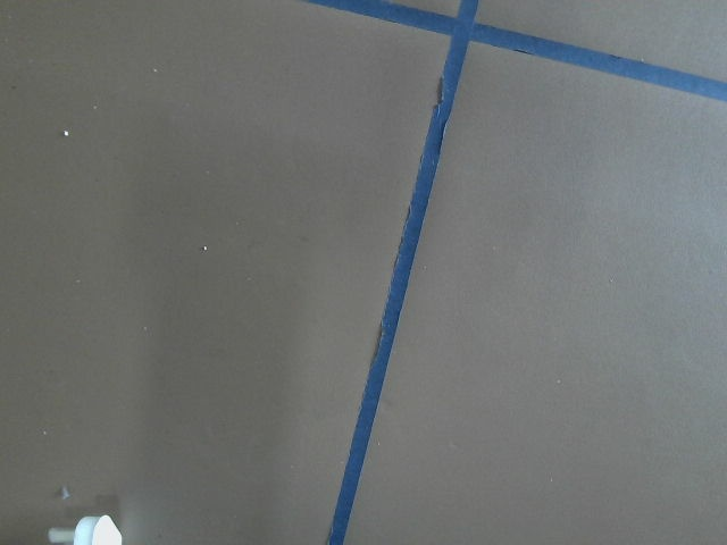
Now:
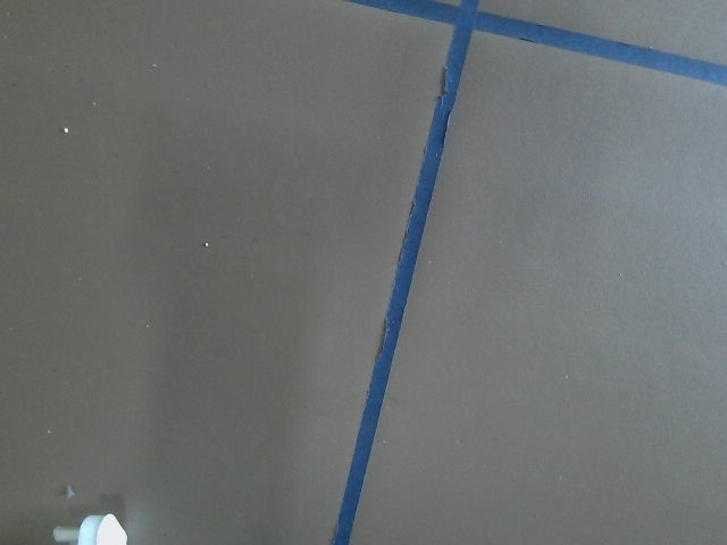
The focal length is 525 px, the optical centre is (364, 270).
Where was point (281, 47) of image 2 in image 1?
[281, 54]
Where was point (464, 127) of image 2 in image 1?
[459, 136]
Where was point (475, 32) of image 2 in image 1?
[471, 43]
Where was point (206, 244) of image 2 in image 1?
[204, 248]
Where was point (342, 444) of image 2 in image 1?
[337, 446]
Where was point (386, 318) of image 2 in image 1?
[382, 322]
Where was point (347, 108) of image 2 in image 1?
[345, 115]
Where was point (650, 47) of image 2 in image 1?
[641, 59]
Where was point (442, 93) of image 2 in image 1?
[439, 102]
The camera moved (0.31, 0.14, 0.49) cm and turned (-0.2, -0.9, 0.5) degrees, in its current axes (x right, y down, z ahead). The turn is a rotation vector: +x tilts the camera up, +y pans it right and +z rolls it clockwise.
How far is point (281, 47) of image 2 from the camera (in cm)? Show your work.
In image 1: (281, 54)
Lens distortion: small
Without the rotation = (281, 54) rotated by (0.2, 0.9, -0.5) degrees = (287, 53)
Parallax in x = 287 - 281 = 6 px, too small to triangulate
Estimated depth ≈ 29.9 cm
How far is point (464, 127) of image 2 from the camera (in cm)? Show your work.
In image 1: (459, 136)
Lens distortion: small
Without the rotation = (459, 136) rotated by (0.2, 0.9, -0.5) degrees = (466, 133)
Parallax in y = 133 - 127 = 6 px, too small to triangulate
Estimated depth ≈ 30.1 cm
